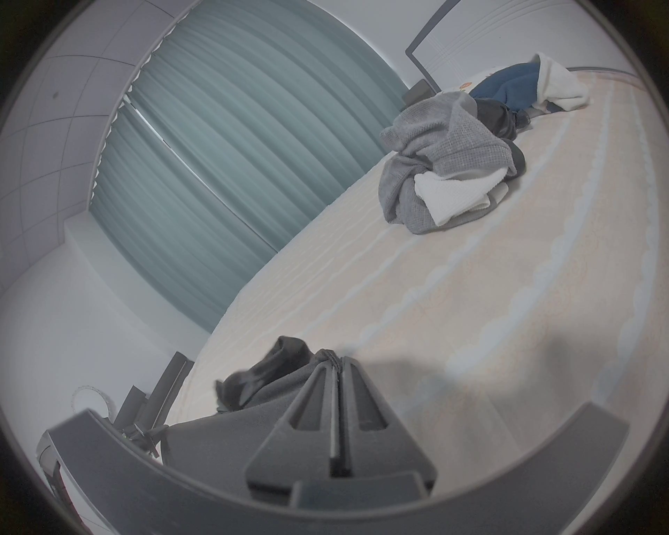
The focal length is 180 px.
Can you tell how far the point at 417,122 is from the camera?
19.9cm.
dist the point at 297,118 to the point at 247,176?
Best guess: 58.0cm.
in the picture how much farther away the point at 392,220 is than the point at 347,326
I'd say 9.9cm.
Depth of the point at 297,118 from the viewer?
That's 107.0cm.
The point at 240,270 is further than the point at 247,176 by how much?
Depth difference is 37.2cm.
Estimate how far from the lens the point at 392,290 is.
Looks like 19.2cm.
